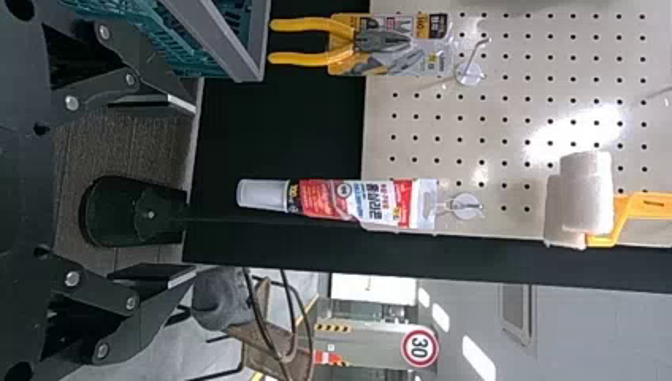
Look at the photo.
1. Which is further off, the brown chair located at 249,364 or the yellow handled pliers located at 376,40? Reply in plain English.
That would be the brown chair.
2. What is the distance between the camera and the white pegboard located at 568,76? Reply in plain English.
Somewhere near 0.453 meters.
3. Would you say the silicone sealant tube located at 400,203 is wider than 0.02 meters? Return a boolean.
True
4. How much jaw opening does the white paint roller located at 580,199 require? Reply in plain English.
That'd be about 0.064 meters.
